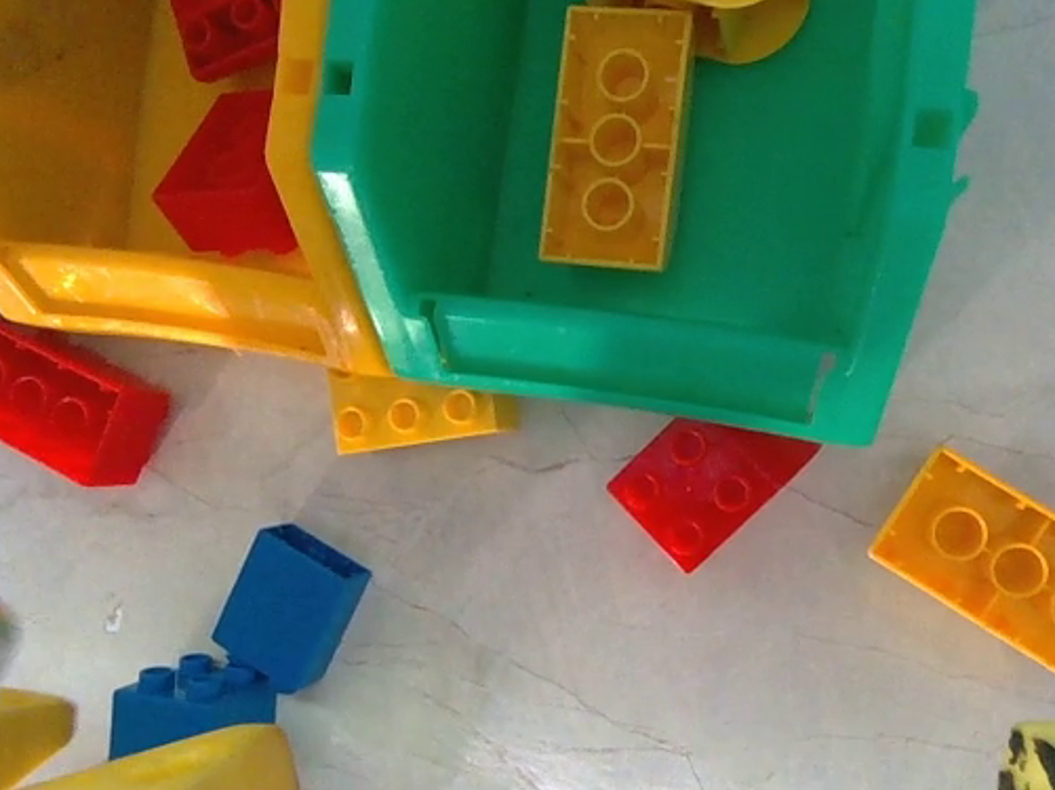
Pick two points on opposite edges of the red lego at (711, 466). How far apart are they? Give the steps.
Real size ≈ 3.1 cm
Edges: (670, 422), (755, 513)
Apparent size = √((755 - 670)² + (513 - 422)²) = 125 px
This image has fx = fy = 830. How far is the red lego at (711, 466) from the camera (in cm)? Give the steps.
Depth = focal length · real size / apparent size = 830 · 3.1 / 125 = 20.6 cm
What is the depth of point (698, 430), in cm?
20.8
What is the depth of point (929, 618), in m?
0.219
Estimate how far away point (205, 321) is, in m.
0.216
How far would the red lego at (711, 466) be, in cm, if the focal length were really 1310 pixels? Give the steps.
Depth = focal length · real size / apparent size = 1310 · 3.1 / 125 = 32.5 cm
